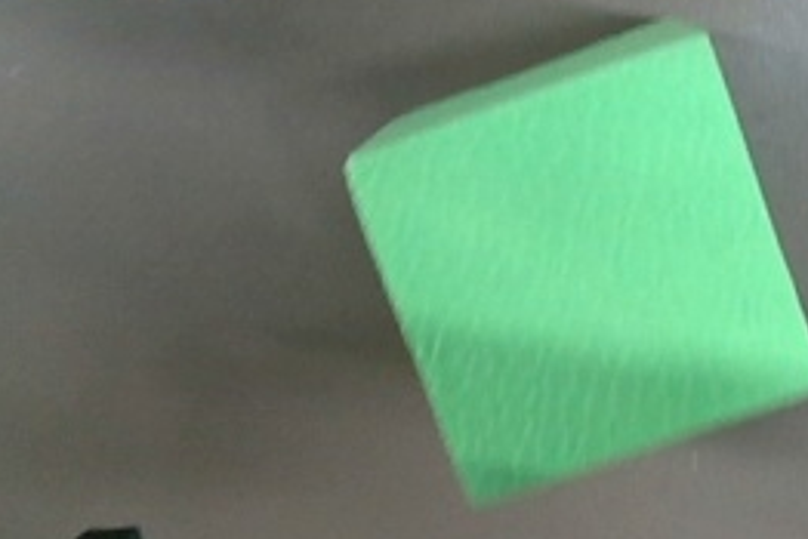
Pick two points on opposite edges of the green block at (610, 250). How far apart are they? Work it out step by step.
Physical size ≈ 6.0 cm
Opposite edges: (401, 322), (763, 199)
Size in the image = √((763 - 401)² + (322 - 199)²) = 382 px
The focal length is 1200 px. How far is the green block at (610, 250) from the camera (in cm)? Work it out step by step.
Depth = focal length · physical size / size in the image = 1200 · 6.0 / 382 = 18.8 cm
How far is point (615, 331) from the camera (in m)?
0.188
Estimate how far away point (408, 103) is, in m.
0.243
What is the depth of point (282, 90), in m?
0.243
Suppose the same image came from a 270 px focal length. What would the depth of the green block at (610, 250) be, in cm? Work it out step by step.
Depth = focal length · physical size / size in the image = 270 · 6.0 / 382 = 4.2 cm
